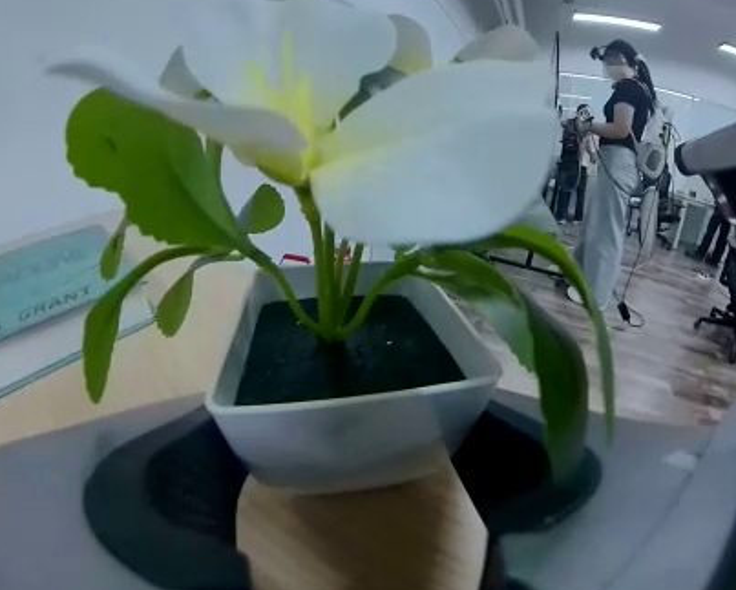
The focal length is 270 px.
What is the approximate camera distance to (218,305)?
0.608 feet

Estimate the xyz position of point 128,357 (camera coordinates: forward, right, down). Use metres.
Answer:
(0.129, -0.139, 0.041)

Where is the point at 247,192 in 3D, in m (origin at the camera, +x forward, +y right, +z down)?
(0.778, -0.379, -0.319)

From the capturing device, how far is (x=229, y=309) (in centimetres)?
18.4

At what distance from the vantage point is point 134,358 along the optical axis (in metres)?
0.129

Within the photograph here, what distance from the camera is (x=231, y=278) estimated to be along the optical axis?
223 millimetres

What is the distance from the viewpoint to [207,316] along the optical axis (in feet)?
0.566

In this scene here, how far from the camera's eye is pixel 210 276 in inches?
8.72

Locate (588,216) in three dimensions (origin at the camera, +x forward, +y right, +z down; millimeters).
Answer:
(1647, 1589, -515)

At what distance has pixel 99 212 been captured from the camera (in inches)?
17.33

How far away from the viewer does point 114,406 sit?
100 mm

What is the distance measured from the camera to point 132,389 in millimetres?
111
